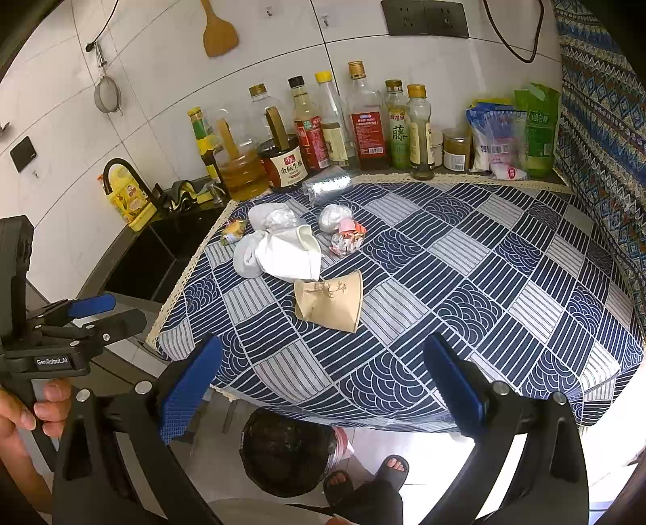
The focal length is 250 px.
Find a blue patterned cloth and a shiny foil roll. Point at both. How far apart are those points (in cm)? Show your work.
Blue patterned cloth: pixel (508, 270), depth ~ 28.0 cm
Shiny foil roll: pixel (333, 181), depth ~ 45.1 cm
Offset across the image ~ 29.5 cm
Depth offset = 45.1 - 28.0 = 17.1 cm
Total distance = sqrt(offset across the image**2 + depth offset**2) = sqrt(29.5**2 + 17.1**2) = 34.1 cm
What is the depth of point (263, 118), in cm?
44.9
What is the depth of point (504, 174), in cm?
39.3
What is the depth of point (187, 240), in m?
0.737
